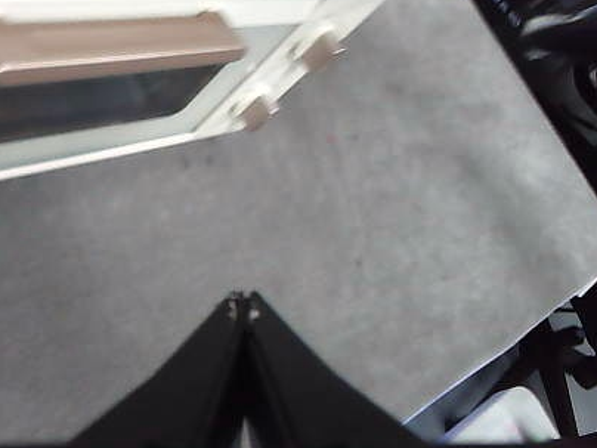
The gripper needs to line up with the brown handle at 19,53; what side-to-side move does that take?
Approximately 3.3 inches to the left.

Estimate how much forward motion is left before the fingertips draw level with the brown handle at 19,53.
Approx. 5.9 inches.

